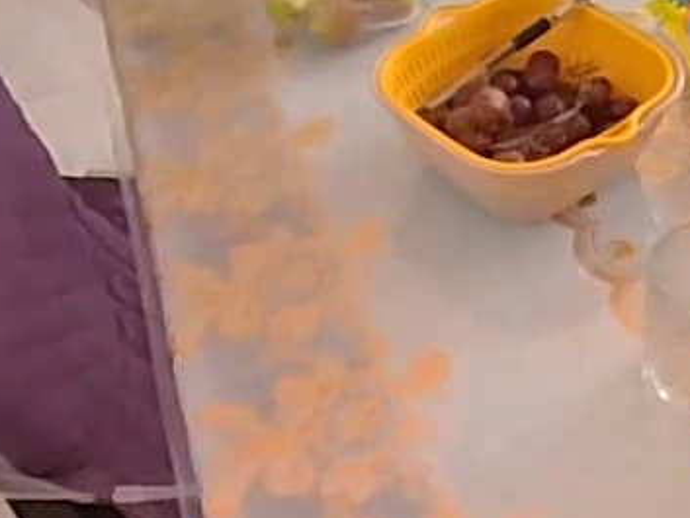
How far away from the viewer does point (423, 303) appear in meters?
0.694

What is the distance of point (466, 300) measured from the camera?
0.693 metres

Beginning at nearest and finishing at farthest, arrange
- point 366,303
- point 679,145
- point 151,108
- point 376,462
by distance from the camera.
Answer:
1. point 376,462
2. point 366,303
3. point 679,145
4. point 151,108

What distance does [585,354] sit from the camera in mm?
644

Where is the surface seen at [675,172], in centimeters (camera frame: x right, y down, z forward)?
(23.4, -6.0, 76.1)

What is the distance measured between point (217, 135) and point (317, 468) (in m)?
0.307

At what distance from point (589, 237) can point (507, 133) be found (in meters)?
0.086

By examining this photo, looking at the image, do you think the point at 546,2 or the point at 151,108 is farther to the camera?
the point at 151,108

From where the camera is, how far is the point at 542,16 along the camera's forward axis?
76.6cm

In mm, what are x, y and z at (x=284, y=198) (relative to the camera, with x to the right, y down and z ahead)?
(-41, -43, 778)

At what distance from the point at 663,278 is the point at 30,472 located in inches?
23.00

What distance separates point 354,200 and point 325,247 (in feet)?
0.163

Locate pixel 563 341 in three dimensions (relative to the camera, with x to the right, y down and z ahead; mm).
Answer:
(131, 49, 656)

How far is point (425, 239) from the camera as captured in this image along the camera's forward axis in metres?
0.734

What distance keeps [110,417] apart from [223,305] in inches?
15.16

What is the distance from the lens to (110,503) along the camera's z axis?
3.045 feet

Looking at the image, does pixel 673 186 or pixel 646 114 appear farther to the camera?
pixel 673 186

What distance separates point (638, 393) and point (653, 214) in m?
0.181

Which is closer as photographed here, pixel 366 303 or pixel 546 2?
pixel 366 303

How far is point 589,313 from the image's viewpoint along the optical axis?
0.666 meters

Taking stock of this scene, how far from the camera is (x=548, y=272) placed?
69.7 cm

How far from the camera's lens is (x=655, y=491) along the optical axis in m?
0.577

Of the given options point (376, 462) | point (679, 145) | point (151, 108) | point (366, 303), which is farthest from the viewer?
point (151, 108)
